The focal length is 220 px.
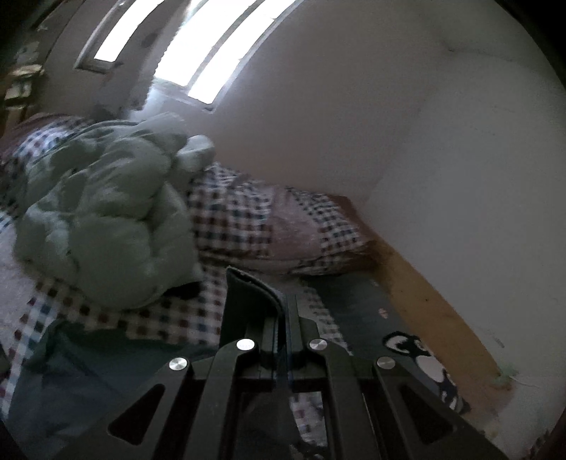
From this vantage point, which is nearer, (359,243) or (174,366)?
(174,366)

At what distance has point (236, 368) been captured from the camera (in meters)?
0.068

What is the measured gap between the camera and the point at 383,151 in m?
1.290

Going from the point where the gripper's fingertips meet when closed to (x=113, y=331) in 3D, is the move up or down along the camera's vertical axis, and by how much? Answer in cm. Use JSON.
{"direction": "down", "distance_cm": 14.5}

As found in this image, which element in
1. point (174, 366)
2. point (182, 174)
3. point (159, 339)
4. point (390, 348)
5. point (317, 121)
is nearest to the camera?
point (174, 366)

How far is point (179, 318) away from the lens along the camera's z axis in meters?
0.485

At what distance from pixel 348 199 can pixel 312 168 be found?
36.3 cm

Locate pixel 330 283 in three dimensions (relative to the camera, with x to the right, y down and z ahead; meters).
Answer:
(0.260, 0.189, 1.052)

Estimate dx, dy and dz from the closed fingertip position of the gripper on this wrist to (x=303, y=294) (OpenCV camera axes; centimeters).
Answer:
(11.5, 18.6, 83.8)

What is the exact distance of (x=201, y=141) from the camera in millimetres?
734

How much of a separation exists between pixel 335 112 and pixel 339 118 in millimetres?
47

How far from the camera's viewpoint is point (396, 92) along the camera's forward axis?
1058 mm

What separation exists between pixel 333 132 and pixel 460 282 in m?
1.070

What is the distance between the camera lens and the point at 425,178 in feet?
3.567

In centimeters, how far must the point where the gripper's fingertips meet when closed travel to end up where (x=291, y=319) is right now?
3.3

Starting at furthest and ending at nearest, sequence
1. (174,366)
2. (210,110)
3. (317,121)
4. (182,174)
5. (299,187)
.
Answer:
(299,187) → (317,121) → (210,110) → (182,174) → (174,366)

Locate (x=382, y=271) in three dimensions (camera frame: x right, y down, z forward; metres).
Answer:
(0.593, 0.148, 1.135)

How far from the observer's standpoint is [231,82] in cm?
83.4

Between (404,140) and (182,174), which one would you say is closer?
(182,174)

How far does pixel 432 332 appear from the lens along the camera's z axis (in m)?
0.775

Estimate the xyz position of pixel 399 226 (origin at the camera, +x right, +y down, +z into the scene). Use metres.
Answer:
(0.729, -0.114, 1.169)

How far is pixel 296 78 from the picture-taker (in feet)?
2.964

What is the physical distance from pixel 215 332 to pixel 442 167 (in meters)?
1.444

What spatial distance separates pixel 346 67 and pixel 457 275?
1286mm

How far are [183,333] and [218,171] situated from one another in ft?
2.227

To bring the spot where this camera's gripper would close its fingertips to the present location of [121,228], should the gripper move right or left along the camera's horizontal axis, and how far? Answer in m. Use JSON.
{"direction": "left", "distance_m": 0.295}
